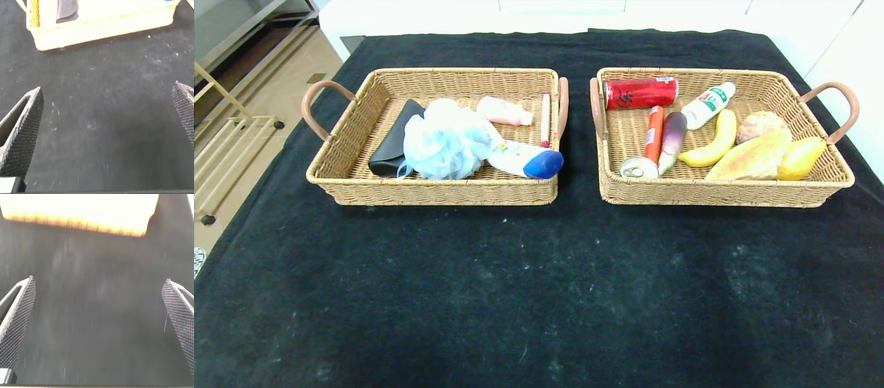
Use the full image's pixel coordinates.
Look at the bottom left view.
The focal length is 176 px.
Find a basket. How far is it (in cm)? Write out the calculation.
Location: (75, 215)
Endpoints: (3, 215), (151, 215)
Span in pixels = 151 - 3 = 148 px
Actual span ≈ 38.4 cm
Depth = focal length · actual span / span in pixels = 176 · 38.4 / 148 = 45.7 cm
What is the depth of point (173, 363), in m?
0.291
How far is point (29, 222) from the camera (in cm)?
46.6
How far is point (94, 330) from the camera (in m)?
0.319
